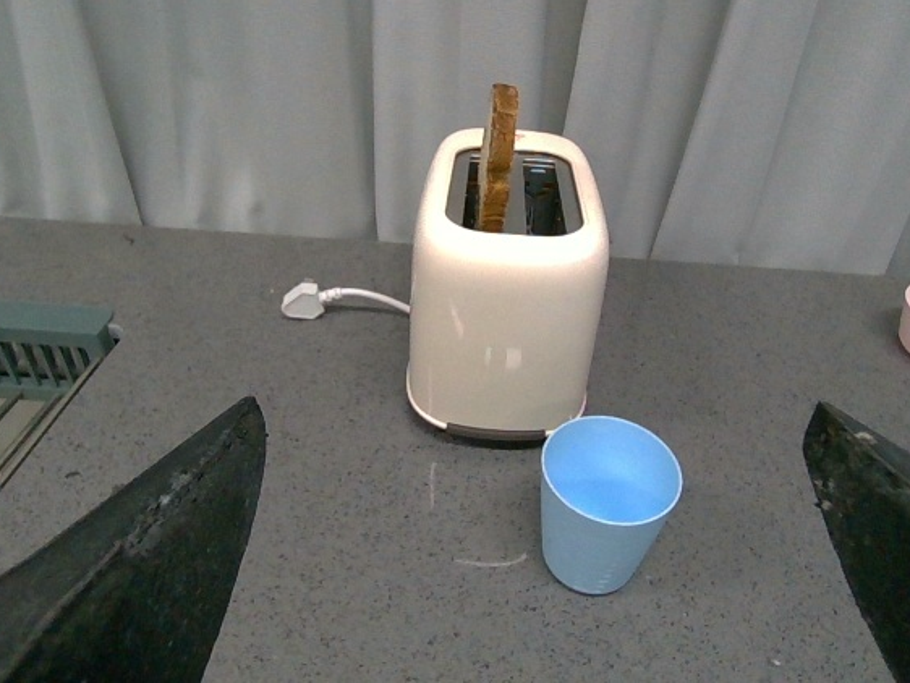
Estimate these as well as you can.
Would a 44 cm advance of the TCP along its approach vector fall short of the toaster? Answer yes or no.
no
